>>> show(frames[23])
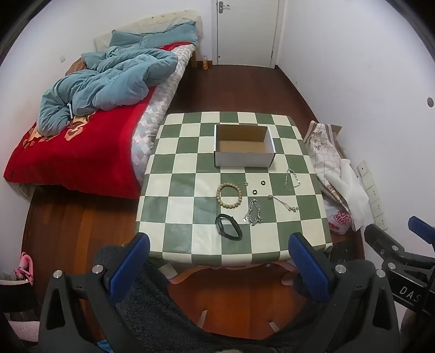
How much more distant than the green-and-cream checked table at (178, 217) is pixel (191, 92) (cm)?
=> Roughly 112.9 cm
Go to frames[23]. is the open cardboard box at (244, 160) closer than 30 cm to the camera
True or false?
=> False
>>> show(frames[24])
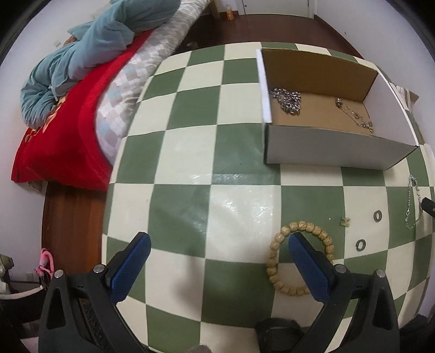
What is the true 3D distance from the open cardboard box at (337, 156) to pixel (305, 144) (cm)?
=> Roughly 4.5 cm
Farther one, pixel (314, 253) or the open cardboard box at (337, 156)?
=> The open cardboard box at (337, 156)
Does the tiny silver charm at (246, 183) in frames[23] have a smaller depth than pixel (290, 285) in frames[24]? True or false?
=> False
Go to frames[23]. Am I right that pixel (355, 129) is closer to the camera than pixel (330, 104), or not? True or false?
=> True
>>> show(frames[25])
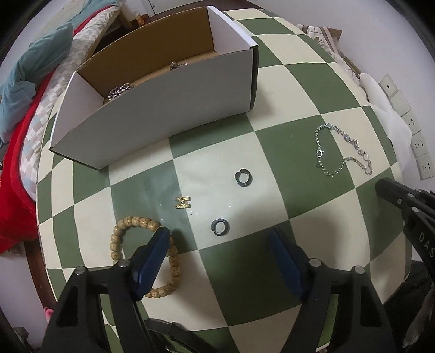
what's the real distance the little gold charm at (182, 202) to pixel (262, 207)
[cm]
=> Roughly 6.5 cm
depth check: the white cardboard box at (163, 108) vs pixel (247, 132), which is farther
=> Pixel (247, 132)
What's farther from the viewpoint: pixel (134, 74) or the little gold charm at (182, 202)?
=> Pixel (134, 74)
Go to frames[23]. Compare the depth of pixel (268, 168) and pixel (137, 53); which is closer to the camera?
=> Pixel (268, 168)
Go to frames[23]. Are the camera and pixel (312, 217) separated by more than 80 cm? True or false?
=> False
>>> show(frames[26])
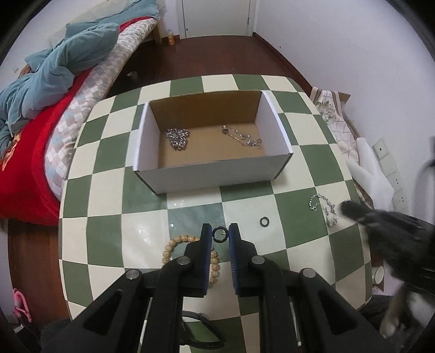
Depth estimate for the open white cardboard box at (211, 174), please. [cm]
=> Roughly 19.4 cm
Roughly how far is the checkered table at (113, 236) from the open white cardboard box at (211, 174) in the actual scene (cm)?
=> Roughly 17.2 cm
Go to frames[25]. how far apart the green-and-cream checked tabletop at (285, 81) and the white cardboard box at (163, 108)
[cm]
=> Roughly 13.3 cm
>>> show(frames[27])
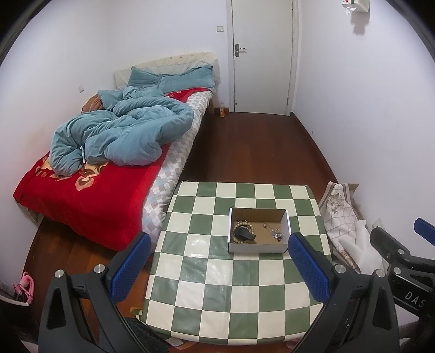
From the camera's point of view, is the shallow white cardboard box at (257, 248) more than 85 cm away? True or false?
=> False
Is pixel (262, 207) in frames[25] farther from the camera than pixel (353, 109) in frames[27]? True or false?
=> False
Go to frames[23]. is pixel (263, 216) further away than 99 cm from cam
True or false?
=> False
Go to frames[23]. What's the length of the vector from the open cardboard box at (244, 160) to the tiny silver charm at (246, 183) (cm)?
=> Roughly 7.0 cm
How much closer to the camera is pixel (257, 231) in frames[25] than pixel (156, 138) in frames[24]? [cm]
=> 9.8 cm
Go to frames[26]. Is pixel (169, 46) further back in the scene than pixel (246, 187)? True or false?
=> True
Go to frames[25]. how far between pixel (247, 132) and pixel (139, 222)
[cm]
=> Roughly 12.3 cm
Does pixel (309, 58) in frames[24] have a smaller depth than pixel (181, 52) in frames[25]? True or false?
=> True
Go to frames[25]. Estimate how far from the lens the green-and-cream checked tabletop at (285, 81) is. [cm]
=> Roughly 14.7 cm
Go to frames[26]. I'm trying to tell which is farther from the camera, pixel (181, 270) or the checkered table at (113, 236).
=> The checkered table at (113, 236)
